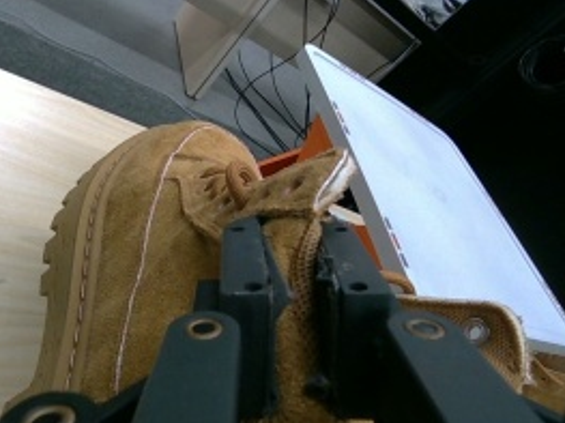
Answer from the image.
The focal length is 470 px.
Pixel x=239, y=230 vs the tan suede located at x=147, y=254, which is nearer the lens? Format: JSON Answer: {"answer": "pixel x=239, y=230"}
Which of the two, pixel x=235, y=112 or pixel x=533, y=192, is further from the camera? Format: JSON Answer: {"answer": "pixel x=235, y=112"}
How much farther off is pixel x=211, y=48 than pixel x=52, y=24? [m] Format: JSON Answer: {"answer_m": 0.25}
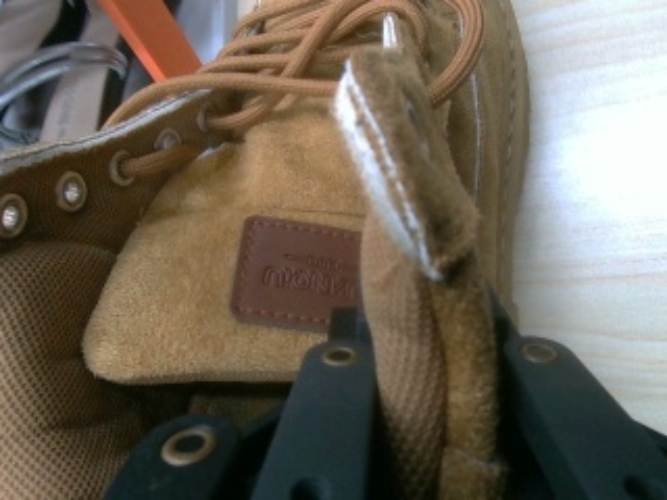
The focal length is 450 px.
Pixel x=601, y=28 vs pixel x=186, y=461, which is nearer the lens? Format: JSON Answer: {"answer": "pixel x=186, y=461"}
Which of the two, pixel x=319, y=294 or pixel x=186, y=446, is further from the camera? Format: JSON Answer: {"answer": "pixel x=319, y=294"}
